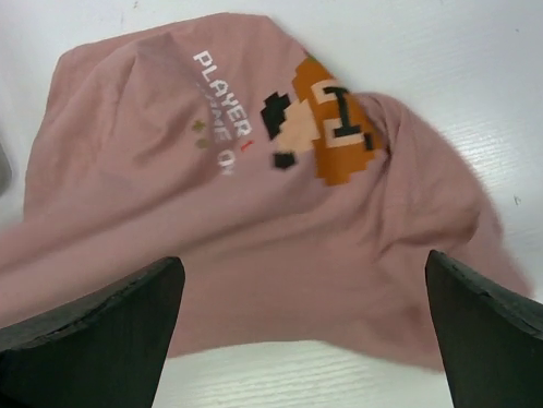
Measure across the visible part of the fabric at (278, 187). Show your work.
Physical size ≈ 37.3 cm
Edges: (26, 177), (486, 197)
Size in pixels = √((486 − 26)² + (197 − 177)²) = 460 px
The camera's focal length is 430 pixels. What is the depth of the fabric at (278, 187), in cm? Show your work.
Distance from the camera = focal length × physical size ÷ size in pixels = 430 × 37.3 ÷ 460 = 34.9 cm
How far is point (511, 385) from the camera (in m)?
0.085
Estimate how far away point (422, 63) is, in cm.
33.2
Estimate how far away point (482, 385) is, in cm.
10.0
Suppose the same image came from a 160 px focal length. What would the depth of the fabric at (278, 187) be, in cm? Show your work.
Distance from the camera = focal length × physical size ÷ size in pixels = 160 × 37.3 ÷ 460 = 13.0 cm
